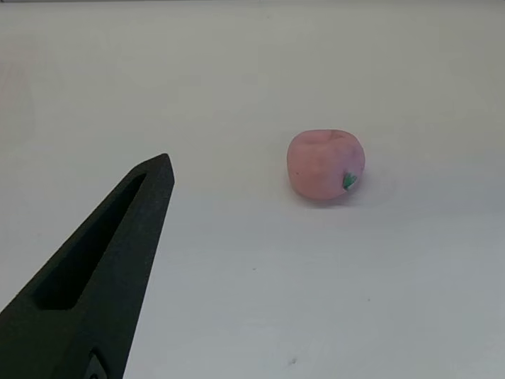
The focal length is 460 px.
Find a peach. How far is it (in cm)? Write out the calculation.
Location: (326, 159)
Endpoints: (287, 165), (364, 165)
Apparent size = 364 - 287 = 77 px
Real size ≈ 6.3 cm
Depth = focal length · real size / apparent size = 460 · 6.3 / 77 = 37.6 cm
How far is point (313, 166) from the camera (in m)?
0.36
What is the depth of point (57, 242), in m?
0.37
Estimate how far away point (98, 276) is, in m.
0.08
